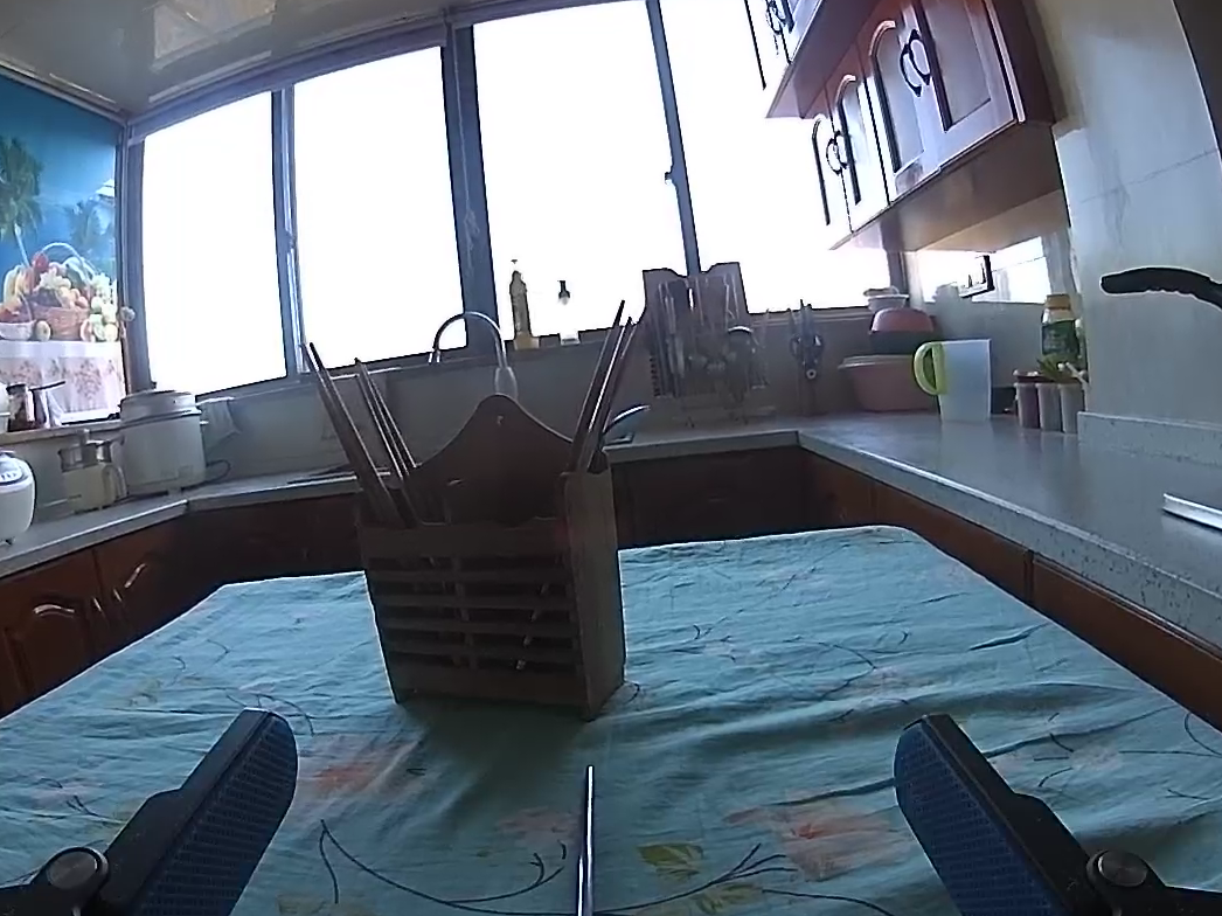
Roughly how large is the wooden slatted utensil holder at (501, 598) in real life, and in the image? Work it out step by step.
True size: about 18.5 cm
Opposite edges: (478, 407), (500, 700)
Size in the image = sqrt((500 - 478)^2 + (700 - 407)^2) = 294 px
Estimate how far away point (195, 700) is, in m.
0.454
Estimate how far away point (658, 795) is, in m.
0.304
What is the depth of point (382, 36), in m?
2.007
